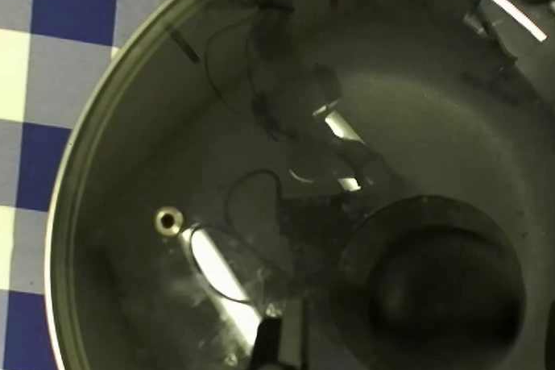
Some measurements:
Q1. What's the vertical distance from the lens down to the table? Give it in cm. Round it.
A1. It's 31 cm up.

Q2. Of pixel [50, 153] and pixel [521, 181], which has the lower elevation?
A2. It's pixel [50, 153].

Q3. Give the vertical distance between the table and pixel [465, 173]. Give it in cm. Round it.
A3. It's 2 cm up.

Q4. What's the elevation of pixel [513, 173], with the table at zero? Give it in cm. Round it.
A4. It's 2 cm up.

